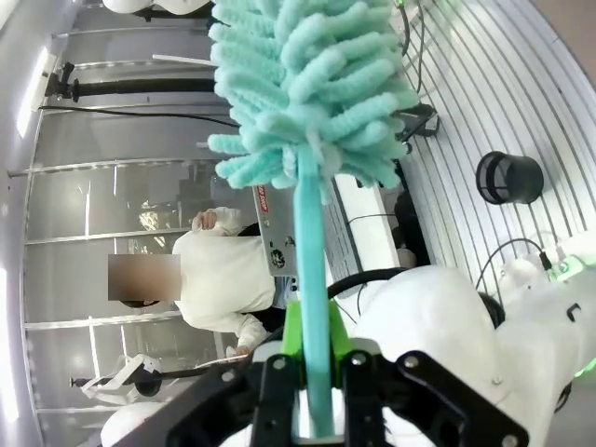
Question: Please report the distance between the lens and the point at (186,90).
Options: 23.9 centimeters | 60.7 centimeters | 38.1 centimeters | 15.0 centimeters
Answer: 38.1 centimeters

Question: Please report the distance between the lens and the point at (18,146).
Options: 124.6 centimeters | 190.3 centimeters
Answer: 190.3 centimeters

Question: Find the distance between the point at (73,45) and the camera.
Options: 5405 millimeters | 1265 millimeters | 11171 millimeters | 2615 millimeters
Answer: 2615 millimeters

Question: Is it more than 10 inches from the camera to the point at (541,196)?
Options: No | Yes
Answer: Yes

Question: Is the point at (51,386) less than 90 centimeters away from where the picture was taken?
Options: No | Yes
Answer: No

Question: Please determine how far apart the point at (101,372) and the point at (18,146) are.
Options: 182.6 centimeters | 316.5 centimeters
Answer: 182.6 centimeters

